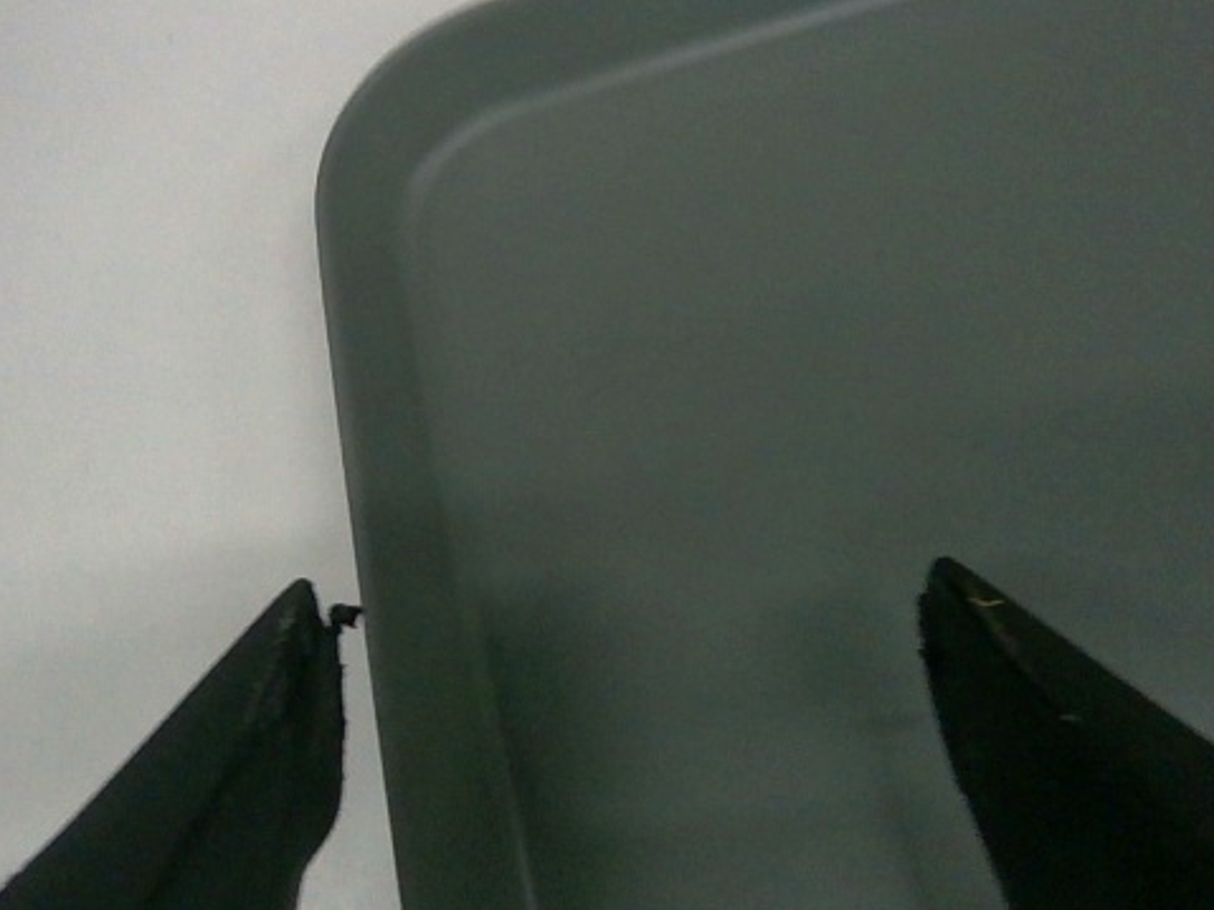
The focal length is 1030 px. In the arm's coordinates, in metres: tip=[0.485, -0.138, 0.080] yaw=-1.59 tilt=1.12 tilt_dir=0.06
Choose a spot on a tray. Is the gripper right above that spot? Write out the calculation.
Tray: pixel (822, 247)
Going straight down, the gripper lands at: (640, 692)
Offset right in the picture ≈ 0.033 m
Offset up in the picture ≈ 0.063 m
Picture right, in the arm's axes = (cos(yaw), sin(yaw)) = (cos(-1.59), sin(-1.59)) = (-0.019, -1.000)
Picture up, in the arm's axes = (-sin(yaw), cos(yaw)) = (1.000, -0.019)
Move = offset right × picture right + offset up × picture up = 0.033 × (-0.019, -1.000) + 0.063 × (1.000, -0.019) = (0.062, -0.034) m
New position = tip + move = (0.485, -0.138) + (0.062, -0.034) = (0.547, -0.172) m
Distance to move = √(0.062² + (-0.034)²) = 0.071 m
Lined up (within 0.02 m)? 0.071 ≥ 0.02, so no
